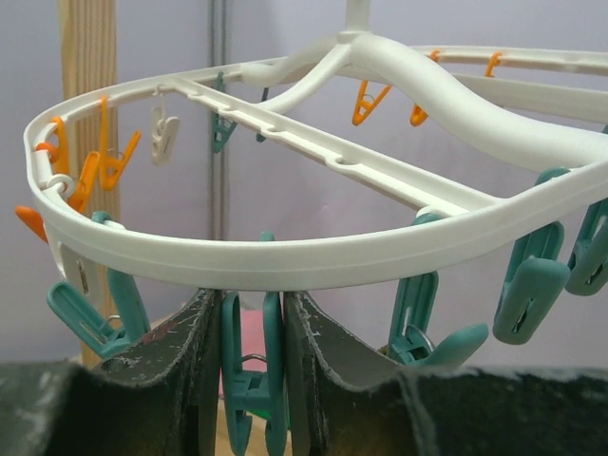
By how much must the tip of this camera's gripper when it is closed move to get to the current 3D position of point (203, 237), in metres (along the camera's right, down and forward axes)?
(-0.197, 0.000, 0.713)

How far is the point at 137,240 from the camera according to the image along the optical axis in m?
0.130

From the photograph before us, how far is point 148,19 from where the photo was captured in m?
0.643

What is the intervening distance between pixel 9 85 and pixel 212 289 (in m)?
0.585

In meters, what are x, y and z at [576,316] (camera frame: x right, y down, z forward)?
(0.314, 0.103, 0.502)

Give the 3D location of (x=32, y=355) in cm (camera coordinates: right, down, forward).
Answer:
(-45.3, 21.4, 64.1)

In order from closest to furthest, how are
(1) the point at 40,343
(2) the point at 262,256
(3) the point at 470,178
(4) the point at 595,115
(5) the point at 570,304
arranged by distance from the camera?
(2) the point at 262,256, (4) the point at 595,115, (5) the point at 570,304, (3) the point at 470,178, (1) the point at 40,343

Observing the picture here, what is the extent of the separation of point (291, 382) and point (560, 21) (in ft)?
1.756

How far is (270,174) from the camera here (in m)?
0.776

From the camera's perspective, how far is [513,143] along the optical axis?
18.6 cm

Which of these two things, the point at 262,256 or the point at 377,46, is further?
the point at 377,46

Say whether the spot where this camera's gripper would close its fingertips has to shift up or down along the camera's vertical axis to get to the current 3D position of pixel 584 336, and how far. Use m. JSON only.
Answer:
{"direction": "down", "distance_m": 0.105}

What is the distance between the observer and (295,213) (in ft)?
2.488

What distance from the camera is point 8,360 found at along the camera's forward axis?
61.3 centimetres

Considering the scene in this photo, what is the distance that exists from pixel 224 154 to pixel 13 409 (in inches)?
32.28

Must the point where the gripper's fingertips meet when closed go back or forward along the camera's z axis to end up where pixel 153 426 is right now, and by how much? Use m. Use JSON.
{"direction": "back", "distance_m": 0.097}

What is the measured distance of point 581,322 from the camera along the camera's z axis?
50.0cm

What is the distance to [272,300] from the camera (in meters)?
0.126

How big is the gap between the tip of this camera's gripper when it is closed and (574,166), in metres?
0.130

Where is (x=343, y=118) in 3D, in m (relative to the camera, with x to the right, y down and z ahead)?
(0.060, -0.173, 0.656)

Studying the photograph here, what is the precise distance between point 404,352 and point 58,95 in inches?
24.66

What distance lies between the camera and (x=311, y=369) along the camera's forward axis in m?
0.078

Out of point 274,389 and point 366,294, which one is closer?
point 274,389

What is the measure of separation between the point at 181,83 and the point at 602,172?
295 mm

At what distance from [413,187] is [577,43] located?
452 mm

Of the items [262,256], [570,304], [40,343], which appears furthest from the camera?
[40,343]

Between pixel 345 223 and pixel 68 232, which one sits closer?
pixel 68 232
